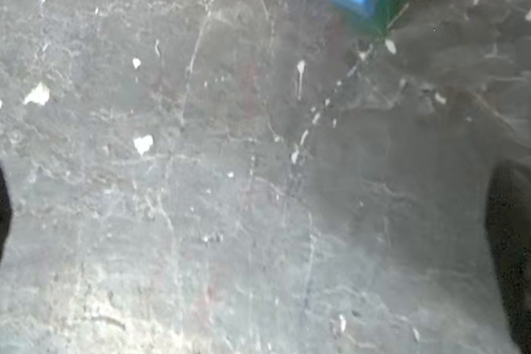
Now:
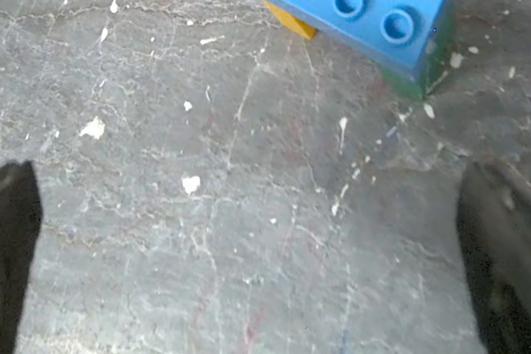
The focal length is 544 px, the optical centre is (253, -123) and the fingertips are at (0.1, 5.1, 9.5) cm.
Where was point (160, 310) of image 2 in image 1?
[116, 277]
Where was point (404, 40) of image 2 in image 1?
out of view
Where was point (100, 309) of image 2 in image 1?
[53, 281]
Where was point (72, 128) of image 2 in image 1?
[15, 97]
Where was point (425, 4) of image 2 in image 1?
out of view
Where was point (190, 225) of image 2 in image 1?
[144, 186]
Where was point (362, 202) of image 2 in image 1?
[323, 147]
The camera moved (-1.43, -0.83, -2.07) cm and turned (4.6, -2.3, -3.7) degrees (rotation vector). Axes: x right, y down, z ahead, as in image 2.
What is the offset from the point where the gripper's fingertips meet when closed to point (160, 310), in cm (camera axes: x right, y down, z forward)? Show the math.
Match in image 1: (116, 277)
Lens distortion: small
With the camera's turn undone = (116, 277) rotated by (-4.6, 2.3, 3.7) degrees = (103, 334)
Shift in x = 103 − 160 = -57 px
Pixels from centre = 103 − 253 = -150 px
Depth = (focal length × move right − pixels from centre × move ahead) ÷ shift = (544 × (-1.43) − (-150) × (-2.07)) ÷ (-57) = (-777.92 − 310.5) ÷ (-57) = -1088.42 ÷ (-57) = 19.1 cm
Right of the camera ≈ -3.2 cm
Down from the camera ≈ 14.2 cm
Offset = (right, down, depth) − fingertips = (-3.2, 14.2, 19.1) − (0.1, 5.1, 9.5) = (-3.3, 9.1, 9.6) cm
Between the fingers? no
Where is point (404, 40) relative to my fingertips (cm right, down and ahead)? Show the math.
Match in image 1: out of view, so can't triangulate
Estimated depth ≈ 15.5 cm
Right of the camera ≈ 4.3 cm
Down from the camera ≈ 4.3 cm
Offset = (right, down, depth) − fingertips = (4.3, 4.3, 15.5) − (0.1, 5.1, 9.5) = (4.2, -0.8, 6.0) cm
Between the fingers? no
